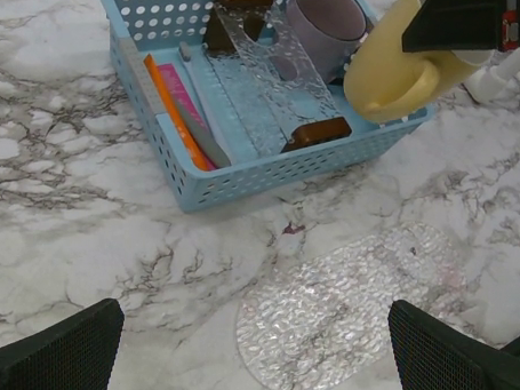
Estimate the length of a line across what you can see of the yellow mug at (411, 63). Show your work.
Real size: about 7.3 cm
Edge pixels: (381, 19), (434, 98)
Apparent size = sqrt((434 - 381)^2 + (98 - 19)^2) = 95 px
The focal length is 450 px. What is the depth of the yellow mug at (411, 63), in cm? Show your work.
Distance from the camera = focal length * real size / apparent size = 450 * 7.3 / 95 = 34.6 cm
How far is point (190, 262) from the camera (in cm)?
40.7
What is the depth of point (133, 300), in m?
0.377
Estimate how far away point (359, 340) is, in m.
0.440
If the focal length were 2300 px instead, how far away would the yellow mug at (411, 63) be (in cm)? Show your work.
Distance from the camera = focal length * real size / apparent size = 2300 * 7.3 / 95 = 176.7 cm
